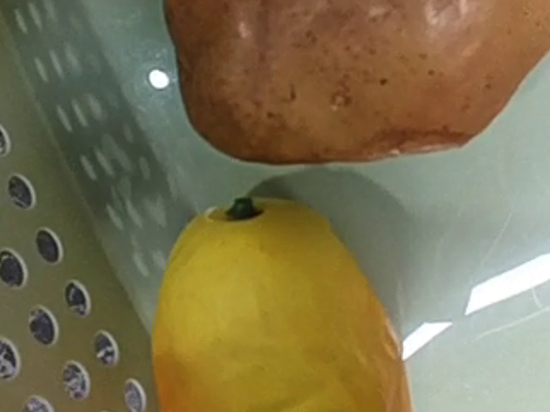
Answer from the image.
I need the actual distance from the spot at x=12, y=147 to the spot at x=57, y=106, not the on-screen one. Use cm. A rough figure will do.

2

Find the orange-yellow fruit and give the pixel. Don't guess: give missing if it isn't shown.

x=279, y=387

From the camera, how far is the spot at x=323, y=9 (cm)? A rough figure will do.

8

